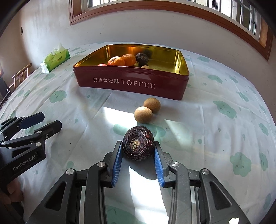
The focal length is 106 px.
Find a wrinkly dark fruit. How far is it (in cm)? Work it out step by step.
Location: (138, 145)
Opposite edges: (133, 127), (143, 160)
Size in pixels = √((143 − 133)² + (160 − 127)²) = 34 px
Real size ≈ 3.7 cm
Depth = focal length × real size ÷ size in pixels = 106 × 3.7 ÷ 34 = 11.5 cm
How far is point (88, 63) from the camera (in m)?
0.233
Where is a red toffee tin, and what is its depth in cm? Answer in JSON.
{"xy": [131, 84], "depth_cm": 18.3}
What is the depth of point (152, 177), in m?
0.105
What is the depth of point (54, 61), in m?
0.299
